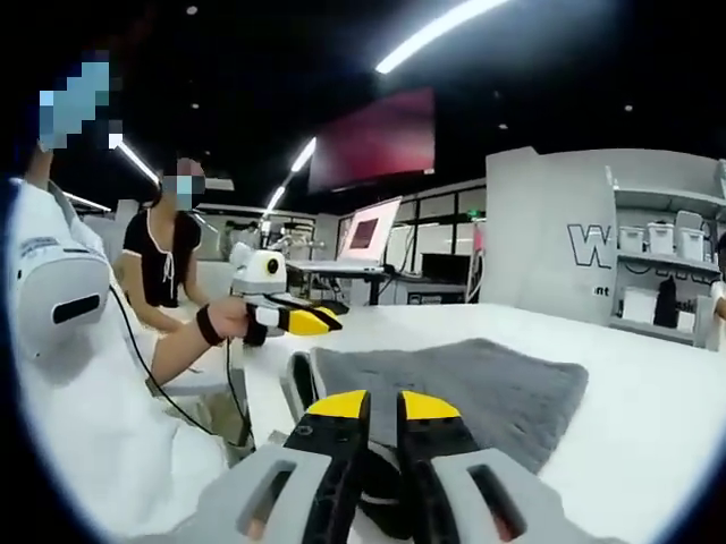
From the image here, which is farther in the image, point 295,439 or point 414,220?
point 414,220

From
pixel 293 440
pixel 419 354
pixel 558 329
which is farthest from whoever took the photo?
pixel 558 329

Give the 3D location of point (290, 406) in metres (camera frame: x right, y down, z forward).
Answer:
(-0.083, 0.123, 0.205)

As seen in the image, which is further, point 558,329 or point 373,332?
point 558,329

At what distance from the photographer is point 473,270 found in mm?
2781

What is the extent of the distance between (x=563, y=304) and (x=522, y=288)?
1.764 feet

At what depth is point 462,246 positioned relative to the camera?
374.3cm

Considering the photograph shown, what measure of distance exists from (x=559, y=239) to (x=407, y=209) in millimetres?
3123

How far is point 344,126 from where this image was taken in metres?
0.853

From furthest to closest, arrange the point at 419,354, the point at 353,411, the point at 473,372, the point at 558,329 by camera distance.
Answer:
the point at 558,329 > the point at 419,354 > the point at 473,372 > the point at 353,411

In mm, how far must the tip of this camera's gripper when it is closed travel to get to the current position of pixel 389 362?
173

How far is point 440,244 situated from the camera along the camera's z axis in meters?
4.072

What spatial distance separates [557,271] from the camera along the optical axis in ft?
6.757

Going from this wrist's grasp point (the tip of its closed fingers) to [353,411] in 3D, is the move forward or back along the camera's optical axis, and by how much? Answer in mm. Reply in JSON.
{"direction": "back", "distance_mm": 40}

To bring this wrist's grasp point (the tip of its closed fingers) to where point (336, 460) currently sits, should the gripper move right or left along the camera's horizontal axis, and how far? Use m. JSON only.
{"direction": "left", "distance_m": 0.023}

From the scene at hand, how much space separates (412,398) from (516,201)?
3063 millimetres

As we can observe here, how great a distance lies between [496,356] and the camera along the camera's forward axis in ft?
1.080

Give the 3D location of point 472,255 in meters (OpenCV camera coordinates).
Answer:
(1.226, -0.339, 2.814)

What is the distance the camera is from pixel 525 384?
22.4cm

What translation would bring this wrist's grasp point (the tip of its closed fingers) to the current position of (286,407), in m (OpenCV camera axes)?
(-0.098, 0.068, 0.074)

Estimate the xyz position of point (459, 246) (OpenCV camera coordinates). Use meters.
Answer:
(1.418, -0.599, 3.769)

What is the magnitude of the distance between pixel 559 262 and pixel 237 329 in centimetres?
283.8

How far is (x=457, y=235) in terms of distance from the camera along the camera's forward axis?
12.501 ft

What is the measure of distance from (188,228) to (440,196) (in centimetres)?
412.2

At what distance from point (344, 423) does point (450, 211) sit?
14.019 ft

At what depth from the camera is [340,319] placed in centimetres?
57.3
